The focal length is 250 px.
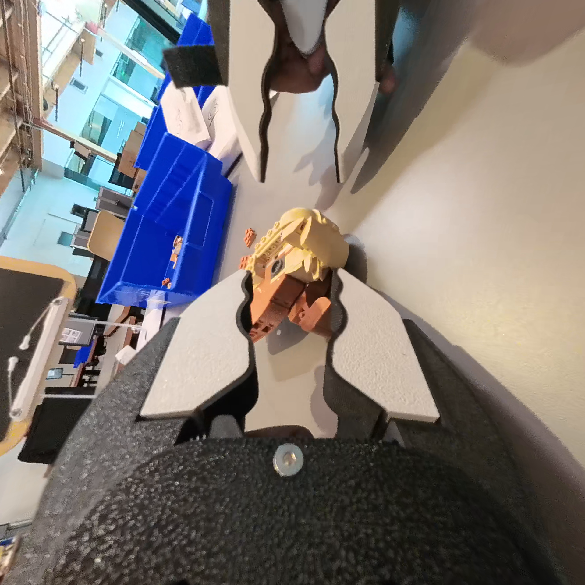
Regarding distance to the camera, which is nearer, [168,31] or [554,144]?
[554,144]

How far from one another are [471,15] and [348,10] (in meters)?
0.079

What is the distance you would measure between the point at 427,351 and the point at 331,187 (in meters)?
0.162

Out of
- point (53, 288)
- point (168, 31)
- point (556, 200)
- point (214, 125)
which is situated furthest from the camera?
point (168, 31)

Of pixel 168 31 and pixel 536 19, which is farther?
pixel 168 31

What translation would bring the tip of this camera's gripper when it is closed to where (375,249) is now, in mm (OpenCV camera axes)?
(53, -16, 11)

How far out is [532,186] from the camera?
103mm

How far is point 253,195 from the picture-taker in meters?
0.315

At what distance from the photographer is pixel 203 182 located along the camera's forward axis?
332 mm

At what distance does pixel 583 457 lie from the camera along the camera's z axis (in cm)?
7.6

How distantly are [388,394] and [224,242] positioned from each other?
32.3cm

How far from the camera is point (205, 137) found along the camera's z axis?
0.384m

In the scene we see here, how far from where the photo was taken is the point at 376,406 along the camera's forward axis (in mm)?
63

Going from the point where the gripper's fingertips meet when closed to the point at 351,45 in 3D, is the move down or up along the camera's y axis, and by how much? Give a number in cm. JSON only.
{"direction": "up", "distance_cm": 12.4}

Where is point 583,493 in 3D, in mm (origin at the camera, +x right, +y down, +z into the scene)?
(88, 61, 74)

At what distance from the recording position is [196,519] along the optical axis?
0.041 meters

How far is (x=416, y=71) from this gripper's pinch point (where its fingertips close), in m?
0.162

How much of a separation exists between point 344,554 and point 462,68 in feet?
0.711

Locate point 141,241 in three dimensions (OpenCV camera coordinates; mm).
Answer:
(-324, -110, 528)

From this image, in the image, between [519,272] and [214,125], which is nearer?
[519,272]

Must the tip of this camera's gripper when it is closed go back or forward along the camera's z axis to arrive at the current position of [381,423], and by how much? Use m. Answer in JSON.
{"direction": "back", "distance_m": 0.080}

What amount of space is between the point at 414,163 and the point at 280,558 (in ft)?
0.588

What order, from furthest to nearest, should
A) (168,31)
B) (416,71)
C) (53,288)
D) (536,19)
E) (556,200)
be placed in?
(168,31) > (53,288) > (416,71) > (536,19) > (556,200)

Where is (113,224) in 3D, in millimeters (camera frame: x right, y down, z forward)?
(-1303, -493, 1783)

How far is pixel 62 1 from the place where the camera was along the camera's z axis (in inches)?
170.48

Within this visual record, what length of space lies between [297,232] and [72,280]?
573 mm

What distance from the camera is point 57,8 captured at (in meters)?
4.398
